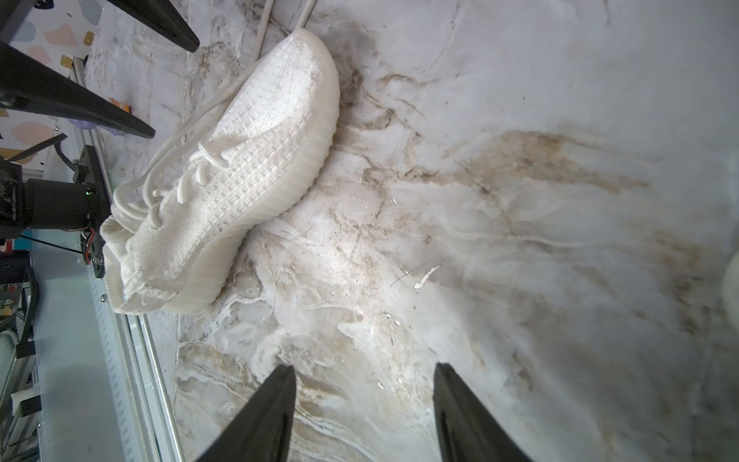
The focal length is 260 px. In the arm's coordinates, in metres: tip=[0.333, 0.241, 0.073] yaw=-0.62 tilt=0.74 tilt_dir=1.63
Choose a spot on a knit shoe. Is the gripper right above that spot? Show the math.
Knit shoe: pixel (173, 236)
Going straight down, the gripper lands at: (415, 336)
Error right in the picture: about -0.149 m
Error up in the picture: about 0.052 m
Picture right, in the arm's axes = (cos(yaw), sin(yaw)) = (cos(-0.62), sin(-0.62)) = (0.814, -0.581)
Picture up, in the arm's axes = (-sin(yaw), cos(yaw)) = (0.581, 0.814)
Move = error right * picture right + error up * picture up = -0.149 * (0.814, -0.581) + 0.052 * (0.581, 0.814) = (-0.091, 0.129) m
New position = tip + move = (0.333, 0.241) + (-0.091, 0.129) = (0.242, 0.370) m
Length of the move = sqrt((-0.091)^2 + 0.129^2) = 0.158 m
Lined up (within 0.02 m)? 0.158 >= 0.02, so no
